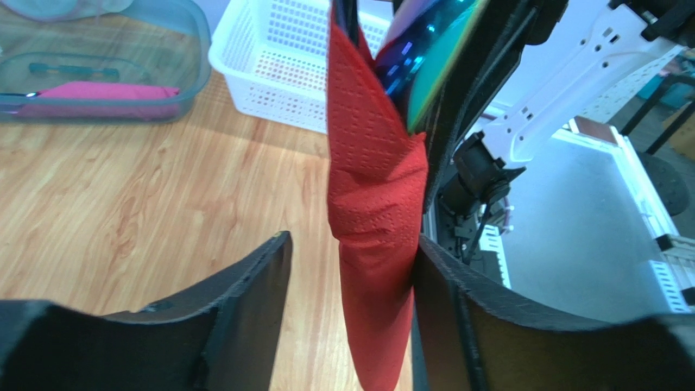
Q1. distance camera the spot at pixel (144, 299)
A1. 38.6 centimeters

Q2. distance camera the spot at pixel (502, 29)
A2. 9.5 centimeters

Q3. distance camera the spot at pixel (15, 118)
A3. 44.4 centimeters

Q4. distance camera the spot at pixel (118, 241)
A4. 40.9 centimeters

